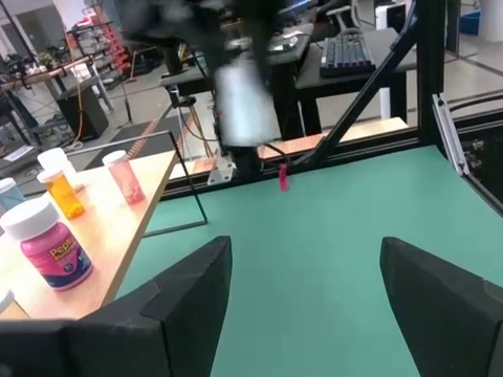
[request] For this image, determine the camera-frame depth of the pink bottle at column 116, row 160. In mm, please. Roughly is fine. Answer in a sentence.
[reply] The depth of the pink bottle at column 116, row 160 is 391 millimetres.
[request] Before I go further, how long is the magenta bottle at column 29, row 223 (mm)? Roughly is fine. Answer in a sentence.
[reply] Physically, the magenta bottle at column 29, row 223 is about 83 millimetres in length.
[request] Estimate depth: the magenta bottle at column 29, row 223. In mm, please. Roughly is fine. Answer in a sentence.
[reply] The magenta bottle at column 29, row 223 appears at a camera distance of 267 millimetres.
